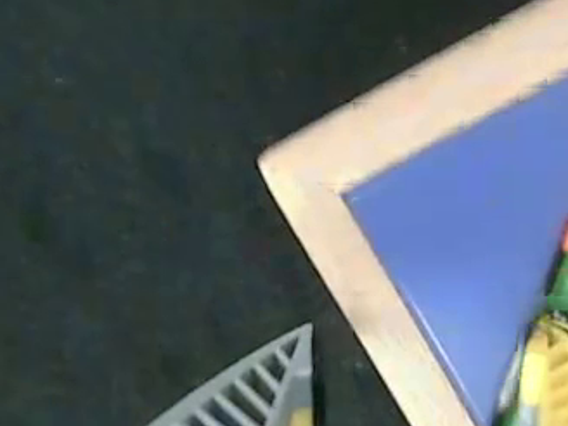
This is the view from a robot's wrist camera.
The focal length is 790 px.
From the camera, how far is the surface at [300, 90]? Answer: Approx. 12.5 cm
What distance is the surface at [513, 378] from the camera at? Answer: Approx. 12.5 cm
Depth of the surface at [435, 397] from the viewer? Answer: Approx. 12.9 cm
Tell me how far into the scene the surface at [73, 44] sits, measured from the camera. Answer: Approx. 13.1 cm
